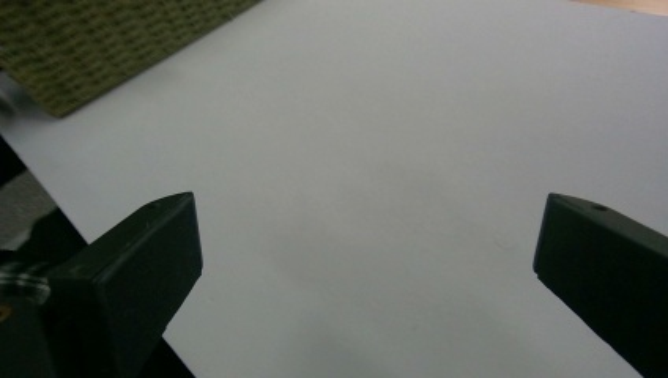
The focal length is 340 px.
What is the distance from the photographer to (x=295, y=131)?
310 millimetres

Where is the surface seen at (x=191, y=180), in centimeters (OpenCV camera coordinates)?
(-12.0, -0.7, 28.9)

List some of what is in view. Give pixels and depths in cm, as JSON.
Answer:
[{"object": "basket", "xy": [118, 38], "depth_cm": 37.0}]

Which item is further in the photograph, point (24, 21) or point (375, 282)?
point (24, 21)

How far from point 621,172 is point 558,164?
3.9cm

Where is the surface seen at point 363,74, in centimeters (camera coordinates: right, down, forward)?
(3.0, -11.6, 34.8)

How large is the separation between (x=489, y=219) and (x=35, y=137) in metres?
0.436

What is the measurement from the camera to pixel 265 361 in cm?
19.6

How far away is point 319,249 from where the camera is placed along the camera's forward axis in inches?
9.27

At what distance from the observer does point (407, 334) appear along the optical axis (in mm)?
195

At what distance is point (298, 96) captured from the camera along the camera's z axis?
0.339 meters

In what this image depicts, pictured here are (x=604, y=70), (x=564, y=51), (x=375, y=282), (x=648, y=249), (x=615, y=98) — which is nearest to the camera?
(x=648, y=249)

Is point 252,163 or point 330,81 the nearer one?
point 252,163

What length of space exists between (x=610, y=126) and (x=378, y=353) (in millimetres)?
248

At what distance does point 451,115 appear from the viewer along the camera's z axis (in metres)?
0.296

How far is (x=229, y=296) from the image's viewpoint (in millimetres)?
223

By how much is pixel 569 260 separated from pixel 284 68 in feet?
1.130

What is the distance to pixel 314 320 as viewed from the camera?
207mm
